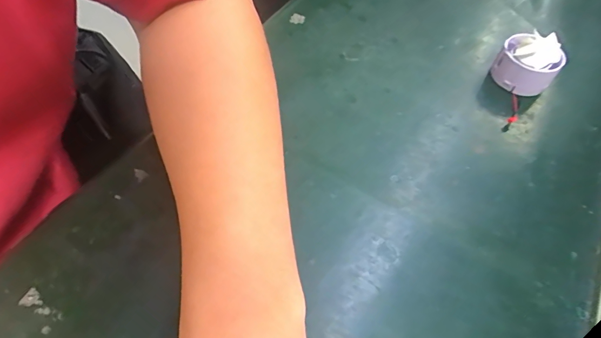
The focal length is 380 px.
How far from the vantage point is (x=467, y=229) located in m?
0.243

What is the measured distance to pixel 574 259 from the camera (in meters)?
0.233

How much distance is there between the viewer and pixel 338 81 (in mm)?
313

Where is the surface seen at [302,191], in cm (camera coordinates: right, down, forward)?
(0.1, 1.5, 25.4)

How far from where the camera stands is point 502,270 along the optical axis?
227mm

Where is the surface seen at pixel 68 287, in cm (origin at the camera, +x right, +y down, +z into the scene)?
(-13.0, 6.6, 21.2)

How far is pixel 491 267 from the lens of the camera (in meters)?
0.228

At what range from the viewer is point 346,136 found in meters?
0.282

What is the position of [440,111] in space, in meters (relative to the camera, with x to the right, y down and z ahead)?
(0.110, -0.045, 0.298)

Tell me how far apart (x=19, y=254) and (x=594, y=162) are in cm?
39.2

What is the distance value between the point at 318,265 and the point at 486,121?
18.4 centimetres

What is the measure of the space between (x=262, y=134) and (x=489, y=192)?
160 millimetres

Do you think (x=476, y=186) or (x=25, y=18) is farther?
(x=476, y=186)

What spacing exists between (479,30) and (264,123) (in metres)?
0.264

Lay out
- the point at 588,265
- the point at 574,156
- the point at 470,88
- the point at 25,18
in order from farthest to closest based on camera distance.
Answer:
1. the point at 470,88
2. the point at 574,156
3. the point at 588,265
4. the point at 25,18

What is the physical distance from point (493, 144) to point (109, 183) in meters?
0.276

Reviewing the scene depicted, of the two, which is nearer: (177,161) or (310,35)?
(177,161)

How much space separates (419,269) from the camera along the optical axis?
227 mm

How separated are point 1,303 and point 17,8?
0.157 m

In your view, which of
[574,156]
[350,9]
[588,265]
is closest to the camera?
[588,265]

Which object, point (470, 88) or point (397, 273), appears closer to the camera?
point (397, 273)

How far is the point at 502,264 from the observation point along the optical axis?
229 mm

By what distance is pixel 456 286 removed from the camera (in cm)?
22.1
